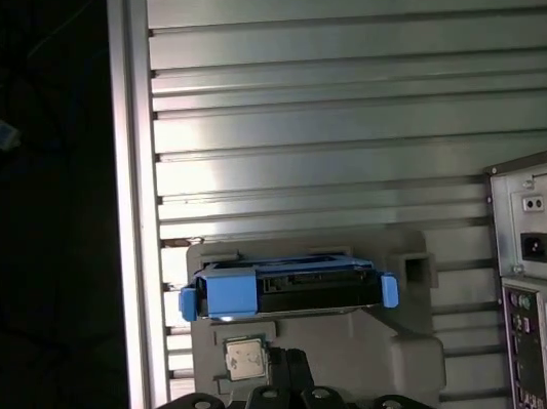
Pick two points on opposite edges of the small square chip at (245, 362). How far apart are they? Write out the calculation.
Real size: about 3.4 cm
Edge pixels: (242, 339), (248, 378)
Size in pixels = sqrt((248 - 242)^2 + (378 - 339)^2) = 39 px
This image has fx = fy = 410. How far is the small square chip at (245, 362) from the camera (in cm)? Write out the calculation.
Distance = focal length * real size / size in pixels = 410 * 3.4 / 39 = 35.7 cm
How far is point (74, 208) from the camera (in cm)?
119.8
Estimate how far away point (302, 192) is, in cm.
37.8
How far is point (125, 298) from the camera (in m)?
0.370
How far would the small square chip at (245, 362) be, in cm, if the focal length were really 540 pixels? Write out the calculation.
Distance = focal length * real size / size in pixels = 540 * 3.4 / 39 = 47.1 cm
